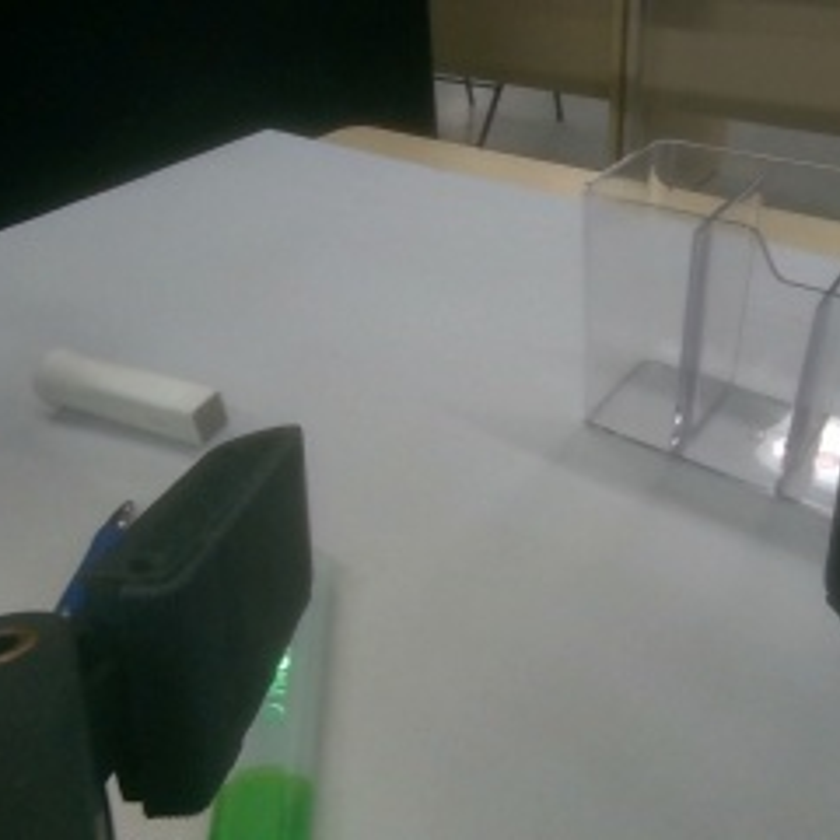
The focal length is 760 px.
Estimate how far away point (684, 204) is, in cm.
29.5
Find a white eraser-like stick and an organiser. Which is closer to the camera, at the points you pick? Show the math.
White eraser-like stick: pixel (138, 397), depth ≈ 31.9 cm
Organiser: pixel (806, 323), depth ≈ 23.2 cm
Depths: 23.2 < 31.9
Answer: organiser
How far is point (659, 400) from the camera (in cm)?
28.6
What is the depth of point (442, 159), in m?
0.644
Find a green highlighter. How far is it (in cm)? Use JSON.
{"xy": [267, 796], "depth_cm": 18.7}
